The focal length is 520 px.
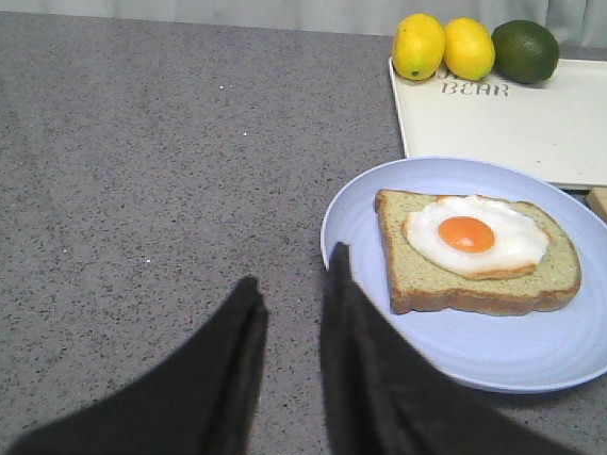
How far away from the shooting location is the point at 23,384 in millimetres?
322

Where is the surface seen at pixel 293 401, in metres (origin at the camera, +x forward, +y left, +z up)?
(0.322, 0.006, -0.104)

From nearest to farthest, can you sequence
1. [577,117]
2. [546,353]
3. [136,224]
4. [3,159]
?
[546,353] < [136,224] < [3,159] < [577,117]

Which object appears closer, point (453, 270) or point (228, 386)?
point (228, 386)

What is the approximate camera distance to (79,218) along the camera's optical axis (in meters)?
0.429

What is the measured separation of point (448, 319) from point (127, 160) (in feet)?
1.050

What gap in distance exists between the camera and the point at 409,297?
0.357m

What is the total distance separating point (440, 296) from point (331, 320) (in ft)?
0.876

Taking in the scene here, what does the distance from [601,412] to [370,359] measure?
30.9cm

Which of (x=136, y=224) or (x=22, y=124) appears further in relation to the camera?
(x=22, y=124)

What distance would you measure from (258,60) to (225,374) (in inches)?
24.71

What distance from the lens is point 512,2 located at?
0.705m

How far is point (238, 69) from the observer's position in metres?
0.636

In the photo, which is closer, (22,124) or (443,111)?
(22,124)

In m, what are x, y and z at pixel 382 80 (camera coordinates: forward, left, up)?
(0.633, -0.098, 0.181)

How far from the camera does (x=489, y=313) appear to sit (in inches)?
14.61

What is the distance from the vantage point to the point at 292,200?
0.458 metres

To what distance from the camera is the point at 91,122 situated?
0.536m

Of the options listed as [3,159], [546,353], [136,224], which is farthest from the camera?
[3,159]

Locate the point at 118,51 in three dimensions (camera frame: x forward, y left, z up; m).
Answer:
(0.659, 0.236, 0.224)

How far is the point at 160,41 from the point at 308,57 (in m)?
0.200

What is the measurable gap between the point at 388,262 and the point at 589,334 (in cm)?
14.0

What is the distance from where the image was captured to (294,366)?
1.112 feet
